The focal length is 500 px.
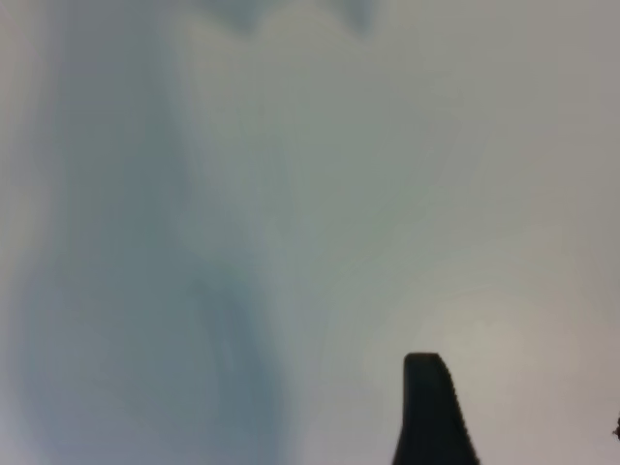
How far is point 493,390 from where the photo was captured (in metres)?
0.273

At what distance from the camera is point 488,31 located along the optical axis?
0.240 metres

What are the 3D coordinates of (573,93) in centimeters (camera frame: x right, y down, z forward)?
(12.6, -6.2, 24.7)

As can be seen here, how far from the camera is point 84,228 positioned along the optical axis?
25.0cm

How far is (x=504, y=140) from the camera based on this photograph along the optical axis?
0.819ft

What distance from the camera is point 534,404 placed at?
275 mm

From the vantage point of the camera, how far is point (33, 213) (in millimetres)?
248

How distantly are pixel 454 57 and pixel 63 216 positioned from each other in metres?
0.206

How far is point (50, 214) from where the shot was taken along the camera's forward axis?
0.813 ft

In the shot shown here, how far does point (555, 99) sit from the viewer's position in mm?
247

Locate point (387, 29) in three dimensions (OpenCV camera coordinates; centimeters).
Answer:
(3.4, -9.0, 23.8)

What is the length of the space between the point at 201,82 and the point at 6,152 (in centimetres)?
9.9

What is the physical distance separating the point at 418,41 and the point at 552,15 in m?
0.065

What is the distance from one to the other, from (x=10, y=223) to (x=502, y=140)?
0.808 feet

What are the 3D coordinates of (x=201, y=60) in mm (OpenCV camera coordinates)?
(-54, -75, 238)

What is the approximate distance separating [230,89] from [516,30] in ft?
0.458

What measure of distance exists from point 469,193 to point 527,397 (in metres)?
0.118

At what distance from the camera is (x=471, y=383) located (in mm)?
272
